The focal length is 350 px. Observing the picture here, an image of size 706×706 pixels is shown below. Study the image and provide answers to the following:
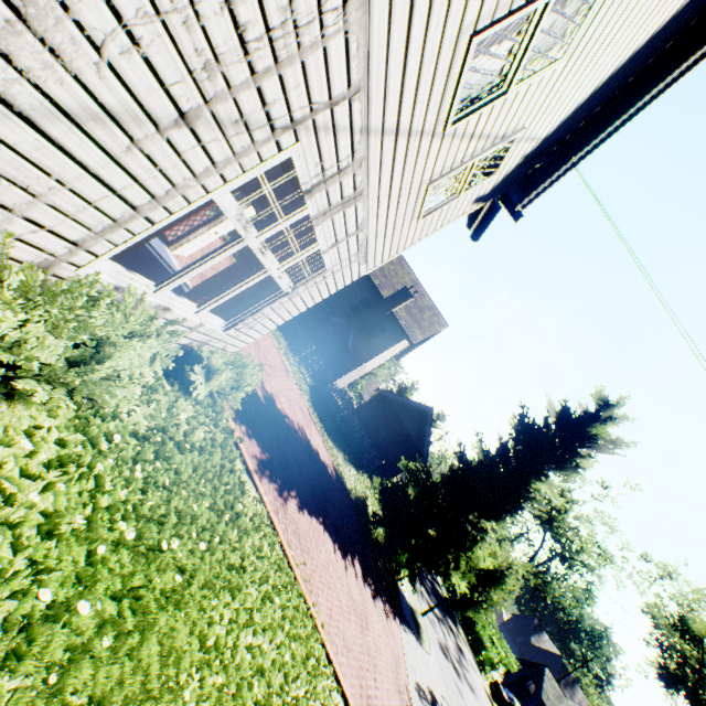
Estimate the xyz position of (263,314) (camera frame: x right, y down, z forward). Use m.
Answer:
(-1.49, -0.63, 5.85)

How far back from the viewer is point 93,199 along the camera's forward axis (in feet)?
7.65

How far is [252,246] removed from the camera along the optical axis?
393cm

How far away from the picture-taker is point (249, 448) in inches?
302

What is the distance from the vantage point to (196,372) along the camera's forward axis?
17.0 feet

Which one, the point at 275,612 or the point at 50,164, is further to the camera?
the point at 275,612

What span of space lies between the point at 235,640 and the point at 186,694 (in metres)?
1.17

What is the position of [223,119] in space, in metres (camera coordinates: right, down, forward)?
(-0.86, -1.54, 2.33)

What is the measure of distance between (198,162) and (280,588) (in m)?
6.40

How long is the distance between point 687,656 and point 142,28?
31343 mm

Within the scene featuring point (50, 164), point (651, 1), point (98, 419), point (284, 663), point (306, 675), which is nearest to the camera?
point (50, 164)

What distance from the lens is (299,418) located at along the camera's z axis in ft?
46.7

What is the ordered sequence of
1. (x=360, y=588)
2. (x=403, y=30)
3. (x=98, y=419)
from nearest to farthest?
(x=403, y=30)
(x=98, y=419)
(x=360, y=588)

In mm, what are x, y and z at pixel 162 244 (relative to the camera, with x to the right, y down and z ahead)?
(-4443, -2537, 8242)

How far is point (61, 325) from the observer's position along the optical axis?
242 centimetres

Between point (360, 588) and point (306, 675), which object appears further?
point (360, 588)

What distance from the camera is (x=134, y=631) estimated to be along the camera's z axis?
101 inches

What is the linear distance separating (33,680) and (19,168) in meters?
2.80

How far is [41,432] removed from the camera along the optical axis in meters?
2.70

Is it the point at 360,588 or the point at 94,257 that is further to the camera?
the point at 360,588

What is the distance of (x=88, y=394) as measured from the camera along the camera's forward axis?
3.29 metres

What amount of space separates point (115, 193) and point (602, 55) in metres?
5.68

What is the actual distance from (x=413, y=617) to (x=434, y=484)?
7011 millimetres
